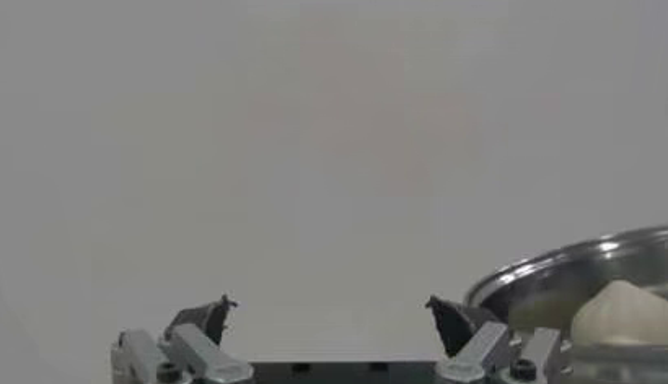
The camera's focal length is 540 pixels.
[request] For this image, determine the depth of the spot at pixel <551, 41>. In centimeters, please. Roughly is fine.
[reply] approx. 68 centimeters
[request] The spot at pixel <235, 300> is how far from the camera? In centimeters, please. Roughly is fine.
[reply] approx. 64 centimeters
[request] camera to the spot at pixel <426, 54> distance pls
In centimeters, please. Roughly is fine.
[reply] approx. 66 centimeters
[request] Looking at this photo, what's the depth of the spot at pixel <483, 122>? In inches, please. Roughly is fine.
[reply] approx. 27 inches
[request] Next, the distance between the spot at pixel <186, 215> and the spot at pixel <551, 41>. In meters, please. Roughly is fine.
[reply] approx. 0.50 meters
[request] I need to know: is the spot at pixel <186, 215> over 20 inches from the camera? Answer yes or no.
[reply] yes
